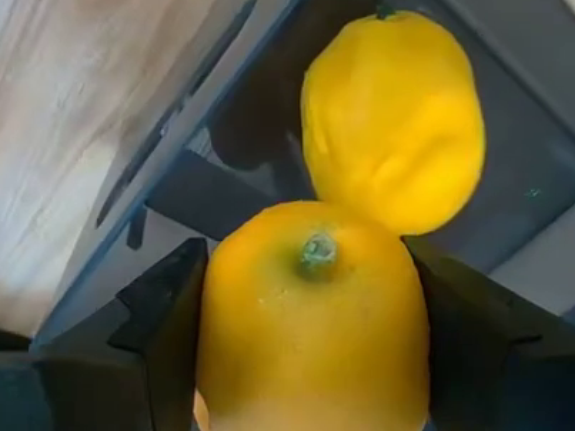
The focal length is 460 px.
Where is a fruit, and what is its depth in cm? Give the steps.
Pixel: (311, 354)
Edges: (201, 318), (425, 318)
Span in the image = 425 - 201 = 224 px
Actual span ≈ 4.0 cm
Depth = focal length × actual span / span in the image = 460 × 4.0 / 224 = 8.2 cm
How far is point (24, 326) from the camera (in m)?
0.206
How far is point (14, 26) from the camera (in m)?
0.137
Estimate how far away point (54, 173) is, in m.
0.166
